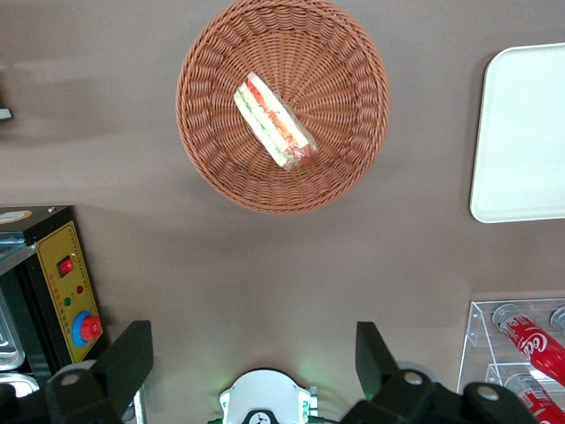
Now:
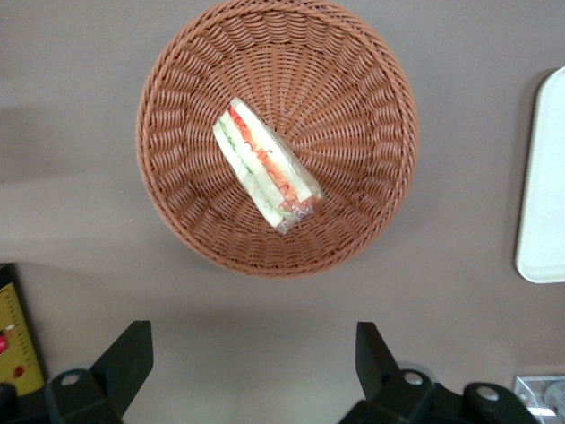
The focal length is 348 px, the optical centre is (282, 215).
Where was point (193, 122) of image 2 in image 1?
[218, 91]
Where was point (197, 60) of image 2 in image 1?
[222, 43]
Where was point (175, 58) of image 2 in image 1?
[207, 41]
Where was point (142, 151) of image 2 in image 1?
[180, 113]
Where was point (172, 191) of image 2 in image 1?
[201, 145]
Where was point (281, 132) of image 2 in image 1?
[286, 99]
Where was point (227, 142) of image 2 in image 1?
[245, 106]
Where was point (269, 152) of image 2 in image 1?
[278, 113]
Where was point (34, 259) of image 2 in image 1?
[89, 202]
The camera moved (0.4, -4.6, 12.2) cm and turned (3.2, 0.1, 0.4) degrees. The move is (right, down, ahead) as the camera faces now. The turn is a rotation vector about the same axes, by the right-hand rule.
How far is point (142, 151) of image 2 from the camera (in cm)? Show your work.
Same point in image 1: (180, 113)
Lens distortion: small
Without the rotation = (180, 113) rotated by (-3.2, -0.1, -0.4) degrees = (180, 134)
Disparity in x = 180 - 142 = 38 px
Pixels from centre = 180 - 282 = -102 px
Depth = (focal length * move right - pixels from centre * move ahead) / disparity = (348 * 0.4 - (-102) * 12.2) / 38 = (139.2 - (-1244.4)) / 38 = 1383.6 / 38 = 36.4 cm
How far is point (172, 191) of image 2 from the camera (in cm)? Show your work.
Same point in image 1: (201, 145)
Lens distortion: small
Without the rotation = (201, 145) rotated by (-3.2, -0.1, -0.4) degrees = (201, 166)
Disparity in x = 201 - 172 = 29 px
Pixels from centre = 201 - 282 = -81 px
Depth = (focal length * move right - pixels from centre * move ahead) / disparity = (348 * 0.4 - (-81) * 12.2) / 29 = (139.2 - (-988.2)) / 29 = 1127.4 / 29 = 38.9 cm
